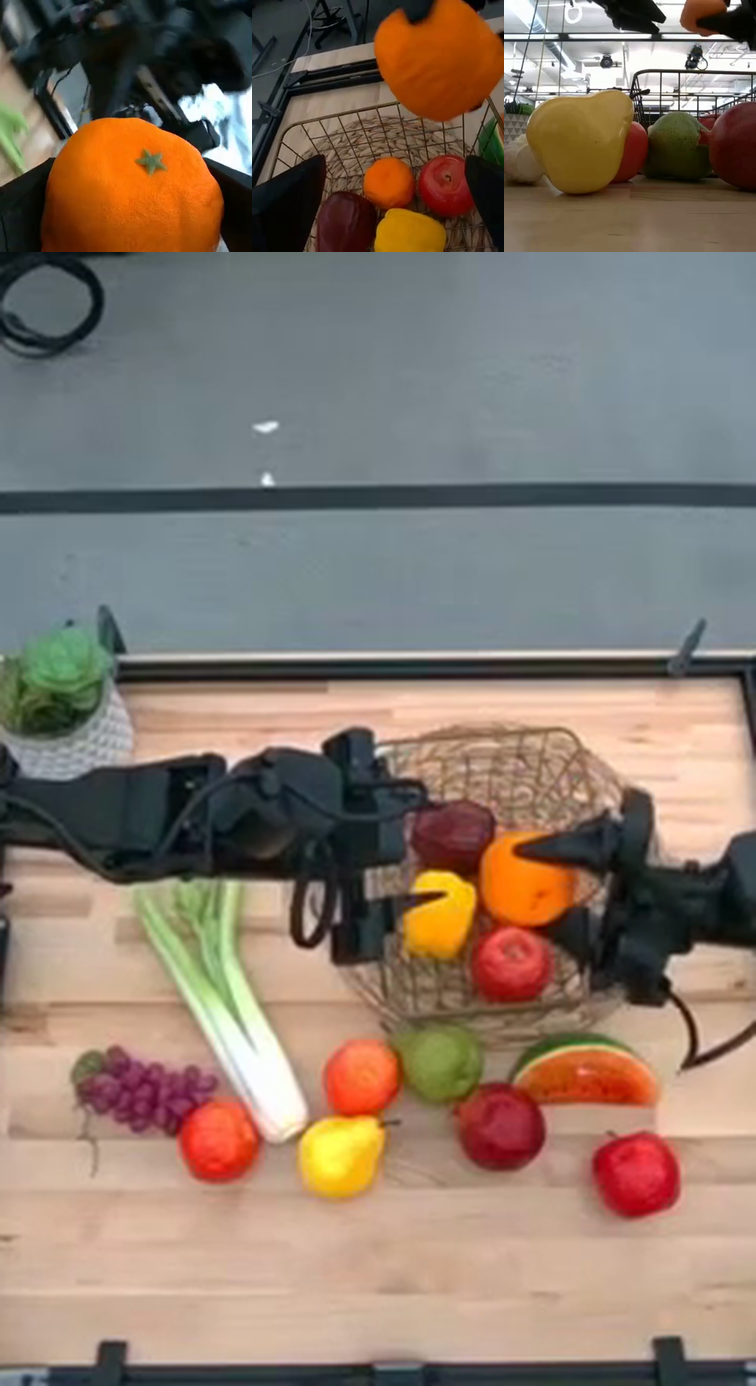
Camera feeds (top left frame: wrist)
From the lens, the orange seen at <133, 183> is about 7.3 cm away.
